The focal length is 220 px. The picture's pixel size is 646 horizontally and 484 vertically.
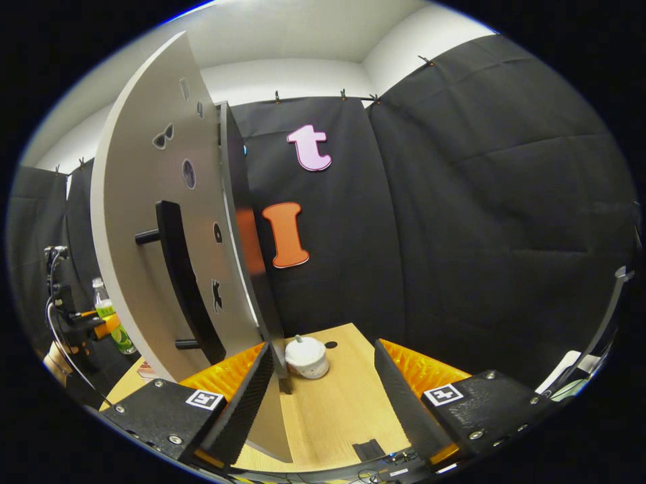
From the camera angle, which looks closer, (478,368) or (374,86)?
(478,368)

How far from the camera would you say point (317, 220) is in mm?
1107

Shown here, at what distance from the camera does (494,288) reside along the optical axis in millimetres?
624

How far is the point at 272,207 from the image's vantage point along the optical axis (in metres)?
1.058

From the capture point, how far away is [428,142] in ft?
2.805

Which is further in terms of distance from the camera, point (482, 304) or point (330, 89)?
point (330, 89)

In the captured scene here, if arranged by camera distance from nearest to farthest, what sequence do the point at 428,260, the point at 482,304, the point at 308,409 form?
the point at 308,409 → the point at 482,304 → the point at 428,260

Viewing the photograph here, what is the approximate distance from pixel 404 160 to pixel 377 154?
0.196 metres

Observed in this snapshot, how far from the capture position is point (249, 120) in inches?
40.85

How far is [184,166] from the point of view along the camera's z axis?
0.244 m

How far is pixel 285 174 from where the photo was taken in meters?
1.075

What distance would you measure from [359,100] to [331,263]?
1248mm

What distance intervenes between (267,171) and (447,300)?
45.46 inches

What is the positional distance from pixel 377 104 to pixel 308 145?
62.1cm

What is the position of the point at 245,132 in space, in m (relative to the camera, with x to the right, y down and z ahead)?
(-0.435, -0.715, 1.035)

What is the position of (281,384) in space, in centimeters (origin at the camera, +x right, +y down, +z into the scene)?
(-14.8, 58.7, 61.6)

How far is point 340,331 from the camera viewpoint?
0.937 metres

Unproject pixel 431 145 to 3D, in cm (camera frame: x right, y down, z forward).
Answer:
(51.7, -52.4, 84.5)

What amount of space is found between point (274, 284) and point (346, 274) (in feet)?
1.249

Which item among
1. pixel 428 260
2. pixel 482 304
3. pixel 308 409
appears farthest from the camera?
pixel 428 260

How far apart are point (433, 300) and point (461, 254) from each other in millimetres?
323

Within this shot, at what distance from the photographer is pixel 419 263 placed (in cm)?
103.6

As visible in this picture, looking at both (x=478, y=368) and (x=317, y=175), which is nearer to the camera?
(x=478, y=368)
